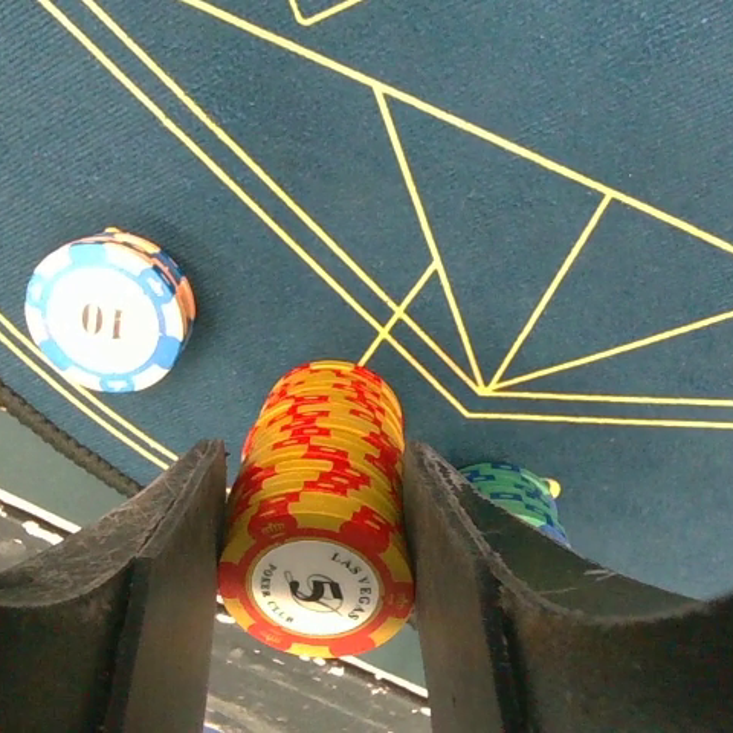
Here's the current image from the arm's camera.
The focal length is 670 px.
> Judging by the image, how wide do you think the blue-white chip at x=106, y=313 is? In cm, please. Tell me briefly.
About 4.0 centimeters across.
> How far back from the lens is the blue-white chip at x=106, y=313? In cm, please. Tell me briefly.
Its depth is about 16.4 centimeters.
